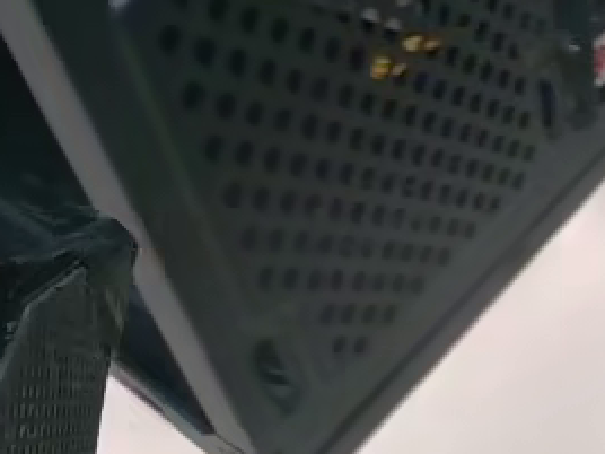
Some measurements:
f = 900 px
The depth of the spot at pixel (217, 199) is 16cm.
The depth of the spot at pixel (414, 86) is 18cm.
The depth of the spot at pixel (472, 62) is 20cm.
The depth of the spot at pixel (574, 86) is 23cm.
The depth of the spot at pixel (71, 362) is 9cm.
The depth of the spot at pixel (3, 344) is 7cm.
